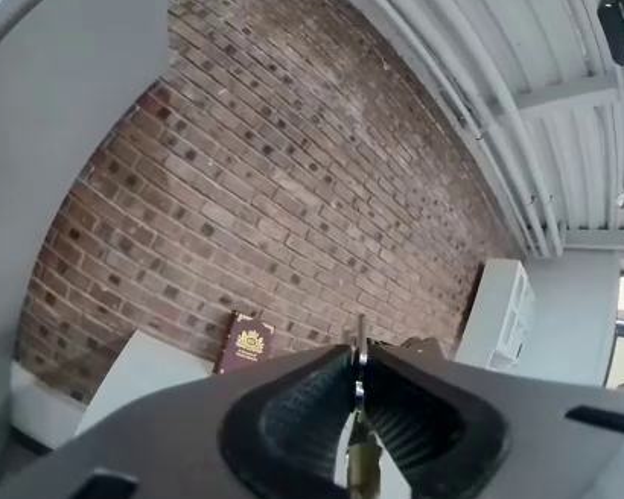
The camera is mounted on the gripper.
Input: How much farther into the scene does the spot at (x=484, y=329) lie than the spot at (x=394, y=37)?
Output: 26.6 cm
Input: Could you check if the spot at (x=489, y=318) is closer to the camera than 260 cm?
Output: Yes
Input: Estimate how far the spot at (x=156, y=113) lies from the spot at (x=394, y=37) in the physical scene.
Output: 133.3 cm
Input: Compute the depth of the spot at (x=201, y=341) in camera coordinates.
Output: 75.4 cm
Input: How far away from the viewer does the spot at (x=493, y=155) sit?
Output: 127.7 cm
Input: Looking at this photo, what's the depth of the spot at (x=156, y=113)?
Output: 62.2 cm
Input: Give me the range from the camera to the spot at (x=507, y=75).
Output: 91.4 cm
